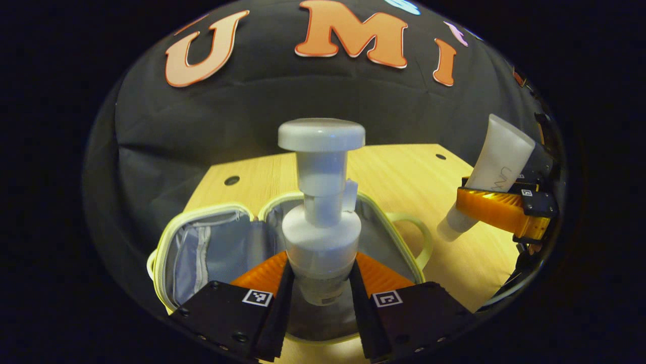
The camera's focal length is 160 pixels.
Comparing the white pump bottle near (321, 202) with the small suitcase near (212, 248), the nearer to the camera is the white pump bottle.
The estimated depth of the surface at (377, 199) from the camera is 43.0 centimeters.
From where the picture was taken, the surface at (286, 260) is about 11.9 centimeters away.
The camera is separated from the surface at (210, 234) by 28.6 centimeters.
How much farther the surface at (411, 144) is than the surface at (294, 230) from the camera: 60.4 centimeters.
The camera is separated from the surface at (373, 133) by 60.1 centimeters.
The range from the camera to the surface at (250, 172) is 54.9 centimeters.
